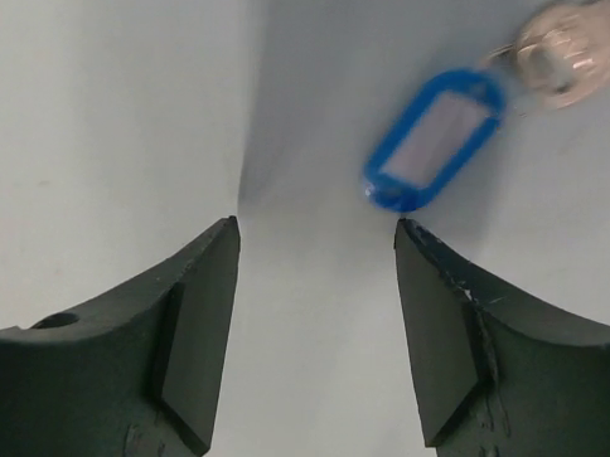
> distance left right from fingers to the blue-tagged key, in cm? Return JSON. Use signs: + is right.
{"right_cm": 3.7}
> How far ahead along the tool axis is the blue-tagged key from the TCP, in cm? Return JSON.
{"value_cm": 1.4}
